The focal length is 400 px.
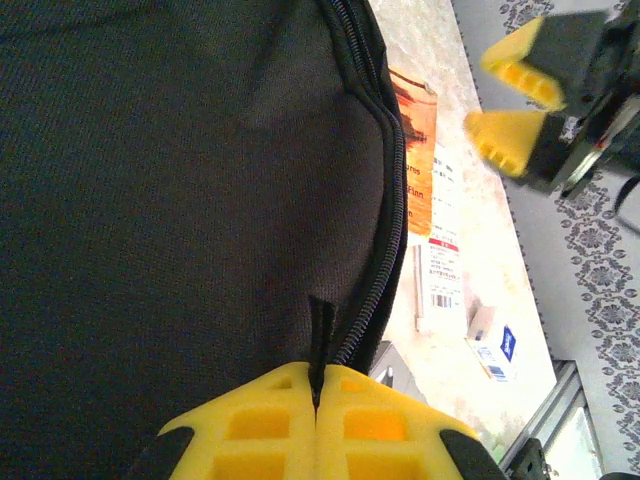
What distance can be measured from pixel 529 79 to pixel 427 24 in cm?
34.8

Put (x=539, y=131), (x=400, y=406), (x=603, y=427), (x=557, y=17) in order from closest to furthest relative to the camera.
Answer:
(x=400, y=406), (x=557, y=17), (x=539, y=131), (x=603, y=427)

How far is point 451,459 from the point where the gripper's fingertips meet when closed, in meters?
0.042

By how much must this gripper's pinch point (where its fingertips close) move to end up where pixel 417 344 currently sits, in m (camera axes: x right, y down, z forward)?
(0.099, 0.062, 0.281)

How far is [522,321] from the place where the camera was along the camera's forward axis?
21.23 inches

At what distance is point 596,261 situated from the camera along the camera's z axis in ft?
1.950

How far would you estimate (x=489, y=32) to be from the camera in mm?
648

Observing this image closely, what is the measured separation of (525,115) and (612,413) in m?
0.567

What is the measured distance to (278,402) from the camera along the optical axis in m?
0.073

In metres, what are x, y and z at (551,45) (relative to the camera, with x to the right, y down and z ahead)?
(0.141, -0.117, 0.231)

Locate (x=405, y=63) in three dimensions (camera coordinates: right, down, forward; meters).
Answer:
(0.110, -0.215, 0.468)

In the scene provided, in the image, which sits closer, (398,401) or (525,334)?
(398,401)

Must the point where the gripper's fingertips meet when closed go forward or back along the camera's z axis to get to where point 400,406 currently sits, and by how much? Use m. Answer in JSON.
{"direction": "back", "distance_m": 0.023}

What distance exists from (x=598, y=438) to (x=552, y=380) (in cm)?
17.6

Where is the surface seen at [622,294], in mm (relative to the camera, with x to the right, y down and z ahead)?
(460, 76, 578)

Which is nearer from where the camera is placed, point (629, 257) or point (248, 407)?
point (248, 407)

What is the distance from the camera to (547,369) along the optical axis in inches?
22.19

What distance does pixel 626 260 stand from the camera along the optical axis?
568 mm

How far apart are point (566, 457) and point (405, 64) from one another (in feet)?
1.896

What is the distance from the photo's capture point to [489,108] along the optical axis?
66.6 centimetres

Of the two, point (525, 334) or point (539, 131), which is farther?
point (525, 334)

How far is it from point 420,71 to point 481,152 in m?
0.216

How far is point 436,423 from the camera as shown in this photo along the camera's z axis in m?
0.066

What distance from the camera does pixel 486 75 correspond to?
2.168 ft

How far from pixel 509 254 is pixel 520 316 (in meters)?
0.087

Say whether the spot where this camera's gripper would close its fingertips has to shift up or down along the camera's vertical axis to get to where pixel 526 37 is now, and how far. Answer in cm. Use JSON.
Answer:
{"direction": "up", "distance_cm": 16.1}

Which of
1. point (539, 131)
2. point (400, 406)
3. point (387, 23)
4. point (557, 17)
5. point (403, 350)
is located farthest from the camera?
point (387, 23)
